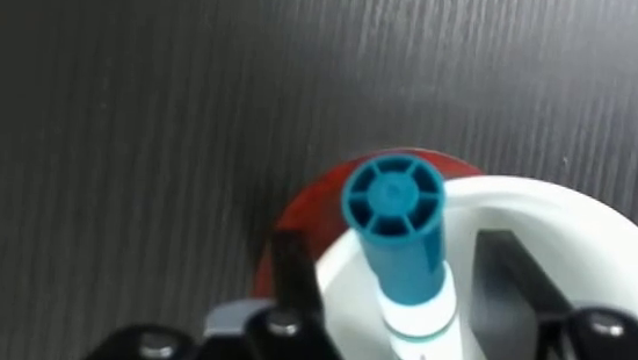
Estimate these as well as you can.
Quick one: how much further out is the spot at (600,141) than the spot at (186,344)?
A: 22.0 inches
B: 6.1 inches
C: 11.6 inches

B

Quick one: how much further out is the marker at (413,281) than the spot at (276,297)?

0.8 inches.

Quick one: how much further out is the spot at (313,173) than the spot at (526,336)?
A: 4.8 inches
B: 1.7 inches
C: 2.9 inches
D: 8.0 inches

A

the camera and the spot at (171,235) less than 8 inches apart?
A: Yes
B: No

B

